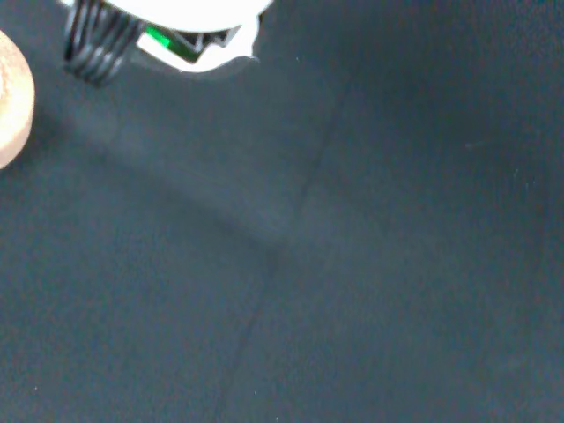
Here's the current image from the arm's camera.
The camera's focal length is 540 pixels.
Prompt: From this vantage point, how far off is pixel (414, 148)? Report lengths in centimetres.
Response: 40.9 centimetres.

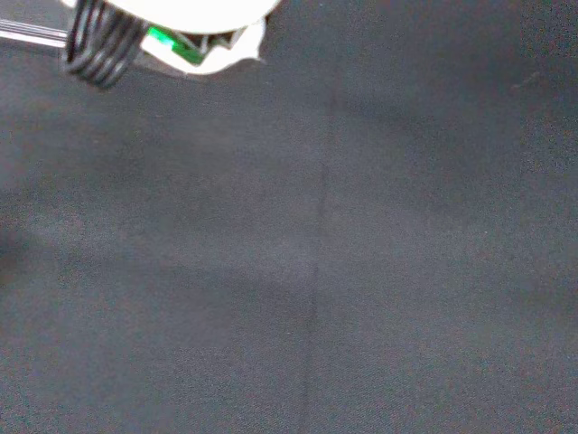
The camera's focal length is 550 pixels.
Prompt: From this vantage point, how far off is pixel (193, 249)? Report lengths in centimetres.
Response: 27.7 centimetres.

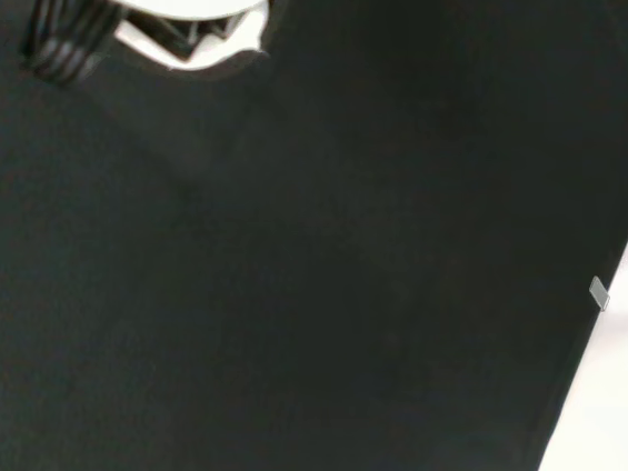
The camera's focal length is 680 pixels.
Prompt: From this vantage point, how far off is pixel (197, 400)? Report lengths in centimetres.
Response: 38.2 centimetres.

